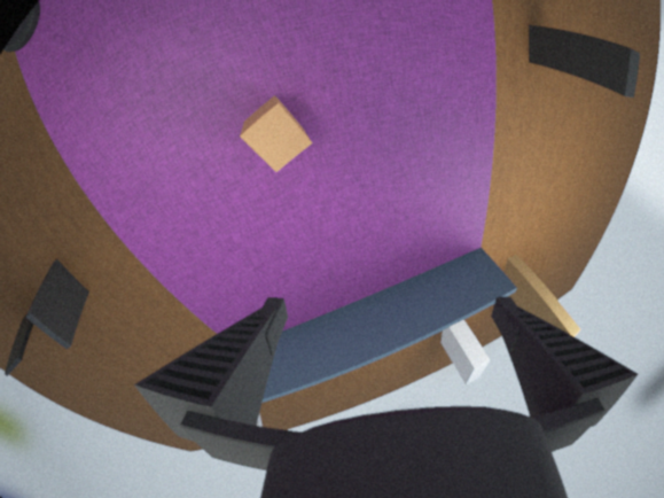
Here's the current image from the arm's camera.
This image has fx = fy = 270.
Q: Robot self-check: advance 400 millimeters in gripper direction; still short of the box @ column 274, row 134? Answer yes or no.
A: No.
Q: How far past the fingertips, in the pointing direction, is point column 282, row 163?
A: 235 millimeters.
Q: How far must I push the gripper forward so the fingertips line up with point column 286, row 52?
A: 286 millimeters.
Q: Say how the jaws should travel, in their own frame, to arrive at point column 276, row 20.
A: Left: 138 millimeters; up: 264 millimeters; forward: 266 millimeters.
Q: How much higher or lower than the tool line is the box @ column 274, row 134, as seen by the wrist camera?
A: Up: 86 millimeters.
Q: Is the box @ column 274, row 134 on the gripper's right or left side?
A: Left.
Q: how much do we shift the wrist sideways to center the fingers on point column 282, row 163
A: Left: 122 millimeters.
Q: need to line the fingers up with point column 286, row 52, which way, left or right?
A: Left.
